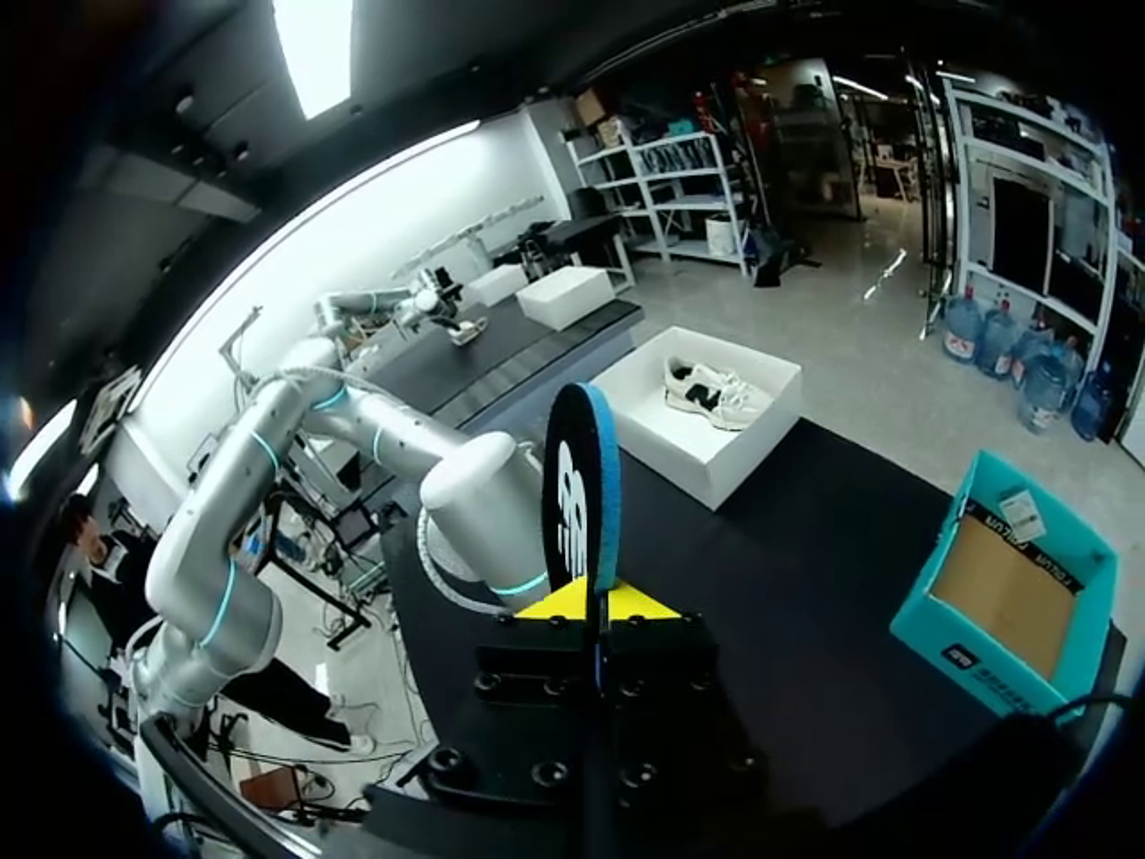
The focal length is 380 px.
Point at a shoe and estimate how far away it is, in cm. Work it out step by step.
Pixel: (698, 389)
Endpoints: (703, 414), (722, 371)
Apparent size = √((722 − 703)² + (414 − 371)²) = 47 px
True size ≈ 10.5 cm
Distance from the camera = focal length × true size ÷ apparent size = 380 × 10.5 ÷ 47 = 84.9 cm
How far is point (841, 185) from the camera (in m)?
3.49
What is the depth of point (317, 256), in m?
2.98
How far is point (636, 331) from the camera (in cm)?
297.3
